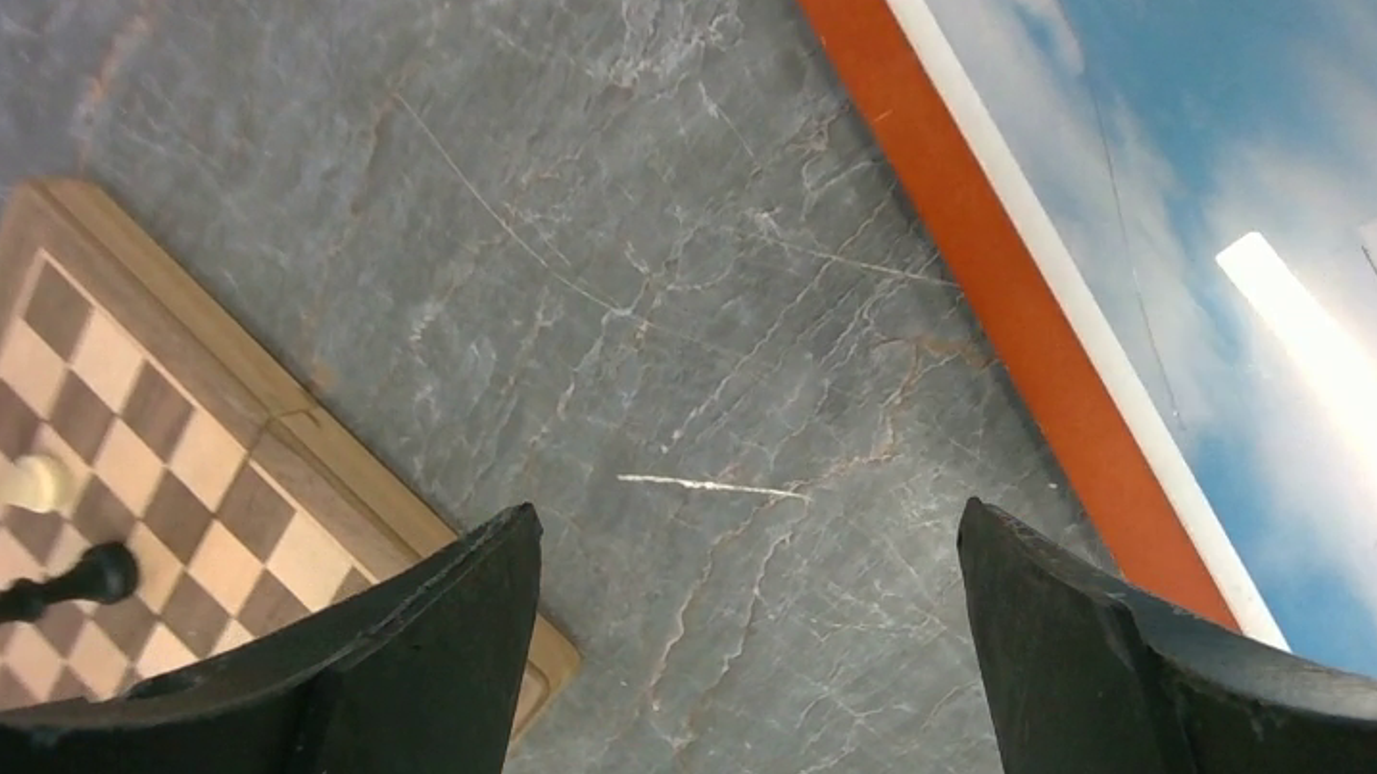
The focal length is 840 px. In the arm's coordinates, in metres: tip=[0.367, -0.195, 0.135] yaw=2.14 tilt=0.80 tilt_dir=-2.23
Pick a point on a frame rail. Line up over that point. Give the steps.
Frame rail: at (1011, 287)
Going straight down, the gripper lands at: (878, 430)
Gap right in the image: about 0.039 m
Gap up in the image: about 0.044 m
Image right, in the arm's axes = (cos(yaw), sin(yaw)) = (cos(2.14), sin(2.14)) = (-0.539, 0.842)
Image up, in the arm's axes = (-sin(yaw), cos(yaw)) = (-0.842, -0.539)
Move = gap right * image right + gap up * image up = 0.039 * (-0.539, 0.842) + 0.044 * (-0.842, -0.539) = (-0.058, 0.009) m
Target = tip + move = (0.367, -0.195) + (-0.058, 0.009) = (0.309, -0.186) m
Length of the move = sqrt((-0.058)^2 + 0.009^2) = 0.059 m
Lined up before moving (within 0.02 m)? 0.059 >= 0.02, so no
